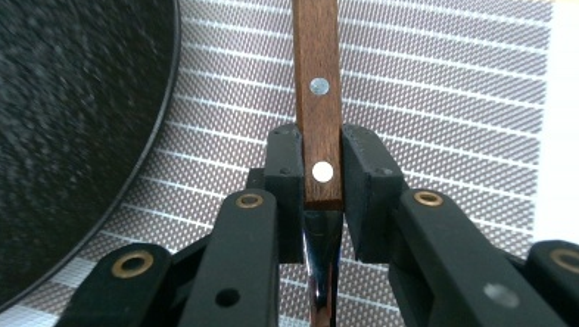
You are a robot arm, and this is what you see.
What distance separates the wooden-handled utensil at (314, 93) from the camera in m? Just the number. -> 0.088
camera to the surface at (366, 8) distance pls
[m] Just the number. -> 0.145
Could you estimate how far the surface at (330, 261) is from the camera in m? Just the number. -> 0.092
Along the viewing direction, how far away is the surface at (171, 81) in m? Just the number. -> 0.118
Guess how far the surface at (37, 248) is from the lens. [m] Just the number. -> 0.114
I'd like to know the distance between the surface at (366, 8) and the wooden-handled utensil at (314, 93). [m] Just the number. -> 0.082
